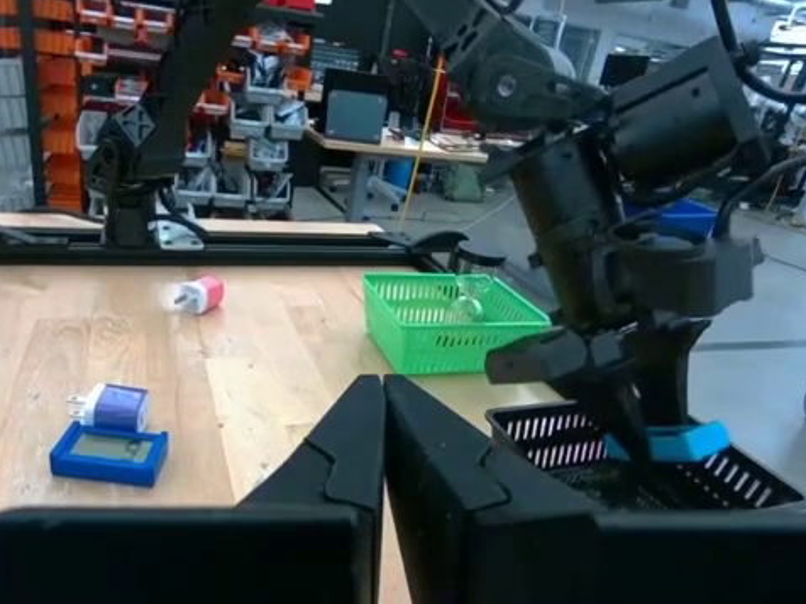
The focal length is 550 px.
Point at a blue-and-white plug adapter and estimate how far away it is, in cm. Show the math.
Position in the image: (114, 408)
Opposite edges: (105, 426), (111, 384)
Size in the image = sqrt((111 - 105)**2 + (426 - 384)**2) = 42 px
Real size ~ 2.8 cm
Depth = focal length * real size / size in the image = 550 * 2.8 / 42 = 36.7 cm
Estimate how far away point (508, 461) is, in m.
0.069
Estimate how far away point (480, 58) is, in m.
0.342
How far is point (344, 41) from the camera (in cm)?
406.2
